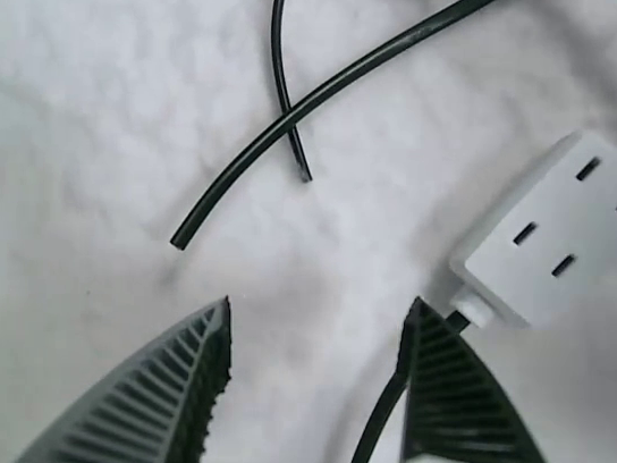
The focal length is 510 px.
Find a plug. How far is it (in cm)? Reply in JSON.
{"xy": [531, 258], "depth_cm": 14.4}
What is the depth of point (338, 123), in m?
0.161
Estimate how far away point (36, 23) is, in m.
0.186
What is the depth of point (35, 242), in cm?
18.0
